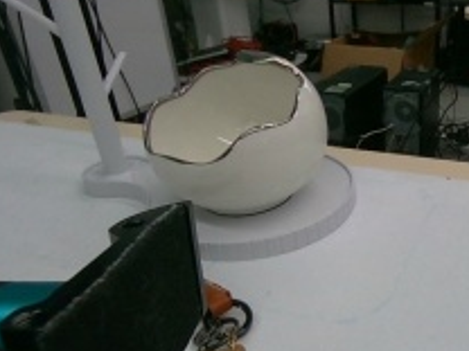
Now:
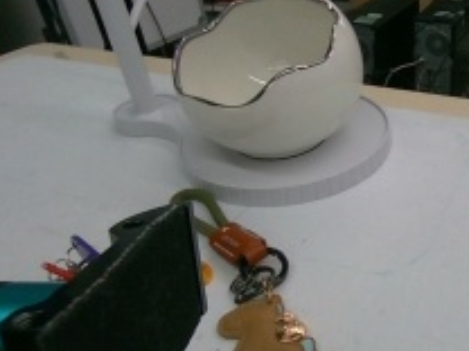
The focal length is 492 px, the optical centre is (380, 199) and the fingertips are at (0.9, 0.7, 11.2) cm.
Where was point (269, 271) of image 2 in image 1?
[233, 322]
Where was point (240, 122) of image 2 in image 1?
[207, 179]
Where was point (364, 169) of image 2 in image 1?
[329, 224]
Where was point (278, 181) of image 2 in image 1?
[244, 235]
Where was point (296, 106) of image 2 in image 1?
[262, 163]
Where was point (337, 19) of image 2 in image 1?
[301, 82]
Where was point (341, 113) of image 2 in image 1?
[307, 170]
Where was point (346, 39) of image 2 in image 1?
[310, 101]
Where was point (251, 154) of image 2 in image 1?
[218, 210]
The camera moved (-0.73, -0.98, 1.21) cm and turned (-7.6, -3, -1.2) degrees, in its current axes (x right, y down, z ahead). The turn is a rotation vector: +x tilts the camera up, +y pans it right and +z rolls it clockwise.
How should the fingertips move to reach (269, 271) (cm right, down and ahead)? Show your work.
Same point in image 1: (233, 322)
Lens distortion: small
Corrected for the turn = (233, 322) rotated by (7.6, 3, 1.2) degrees = (262, 251)
Shift in y = 251 − 271 = -20 px
Pixels from centre = 251 − 199 = 52 px
Depth = (focal length × move down − pixels from centre × move ahead) ÷ shift = (492 × (-0.98) − 52 × 1.21) ÷ (-20) = (-482.16 − 62.92) ÷ (-20) = -545.08 ÷ (-20) = 27.3 cm
Right of the camera = (x − centre x) × depth ÷ focal length = (269 − 380) × 27.3 ÷ 492 = -6.2 cm
Down from the camera = (y − centre y) × depth ÷ focal length = (271 − 199) × 27.3 ÷ 492 = 4.0 cm
From the fingertips = (right, down, depth) − fingertips = (-6.2, 4.0, 27.3) − (0.9, 0.7, 11.2) = (-7.1, 3.3, 16.1) cm
Between the fingers? no
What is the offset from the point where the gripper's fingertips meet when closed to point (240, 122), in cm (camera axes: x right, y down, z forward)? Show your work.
Same point in image 1: (207, 179)
Lens distortion: small, but there's too little parallax to triangulate reliably
Depth by eye ≈ 31.2 cm
Right of the camera = (x − centre x) × depth ÷ focal length = (240 − 380) × 31.2 ÷ 492 = -8.9 cm
Down from the camera = (y − centre y) × depth ÷ focal length = (122 − 199) × 31.2 ÷ 492 = -4.9 cm
From the fingertips = (right, down, depth) − fingertips = (-8.9, -4.9, 31.2) − (0.9, 0.7, 11.2) = (-9.8, -5.6, 20.0) cm
Between the fingers? no
